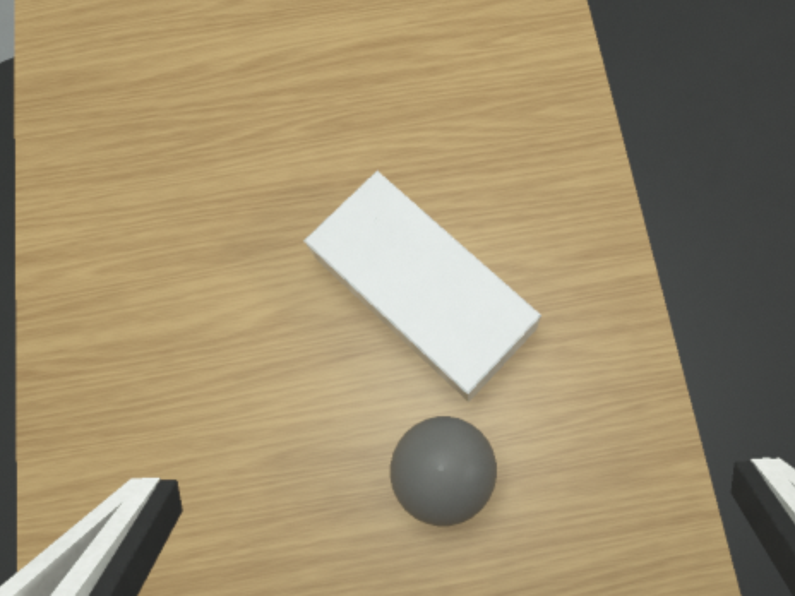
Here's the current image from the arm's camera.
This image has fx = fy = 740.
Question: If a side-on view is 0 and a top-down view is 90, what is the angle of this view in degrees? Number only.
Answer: 74

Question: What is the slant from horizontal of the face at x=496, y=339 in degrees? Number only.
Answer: 0

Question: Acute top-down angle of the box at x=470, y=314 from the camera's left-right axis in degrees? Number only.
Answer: 45

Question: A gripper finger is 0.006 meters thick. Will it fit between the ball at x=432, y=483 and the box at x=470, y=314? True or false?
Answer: true

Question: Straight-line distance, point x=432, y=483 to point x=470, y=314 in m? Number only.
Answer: 0.066

